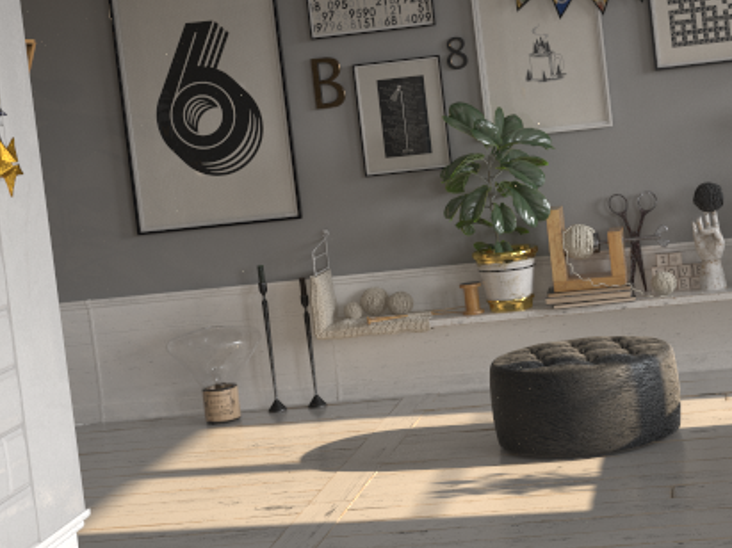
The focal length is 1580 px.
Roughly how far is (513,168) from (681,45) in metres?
0.97

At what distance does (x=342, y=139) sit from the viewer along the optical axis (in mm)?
7417

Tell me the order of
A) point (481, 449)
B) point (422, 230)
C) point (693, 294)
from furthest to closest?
point (422, 230) → point (693, 294) → point (481, 449)

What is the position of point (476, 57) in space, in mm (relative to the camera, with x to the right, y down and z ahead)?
(510, -1000, 7229)

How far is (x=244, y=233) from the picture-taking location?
24.9 ft

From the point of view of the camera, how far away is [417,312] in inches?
291

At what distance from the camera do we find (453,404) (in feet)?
23.4

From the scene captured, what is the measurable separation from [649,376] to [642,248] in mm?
1430

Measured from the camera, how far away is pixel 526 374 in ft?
19.3

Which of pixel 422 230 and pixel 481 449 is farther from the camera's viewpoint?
pixel 422 230

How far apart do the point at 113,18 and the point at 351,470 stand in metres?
2.68

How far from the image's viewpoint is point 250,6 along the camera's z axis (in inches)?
291

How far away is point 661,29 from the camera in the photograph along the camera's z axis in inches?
276

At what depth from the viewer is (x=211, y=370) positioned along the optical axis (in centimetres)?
728

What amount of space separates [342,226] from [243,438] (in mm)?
1132

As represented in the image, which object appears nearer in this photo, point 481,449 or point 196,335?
point 481,449

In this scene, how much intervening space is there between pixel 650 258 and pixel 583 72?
0.91 m

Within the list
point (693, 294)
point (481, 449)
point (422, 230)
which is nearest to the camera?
point (481, 449)

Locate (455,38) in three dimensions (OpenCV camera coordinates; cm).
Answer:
(41, -109, 723)

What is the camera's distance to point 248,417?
7.47m

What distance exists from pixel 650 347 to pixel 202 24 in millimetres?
2784

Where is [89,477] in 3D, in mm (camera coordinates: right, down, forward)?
(-1119, 827, 6629)

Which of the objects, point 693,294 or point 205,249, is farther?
point 205,249
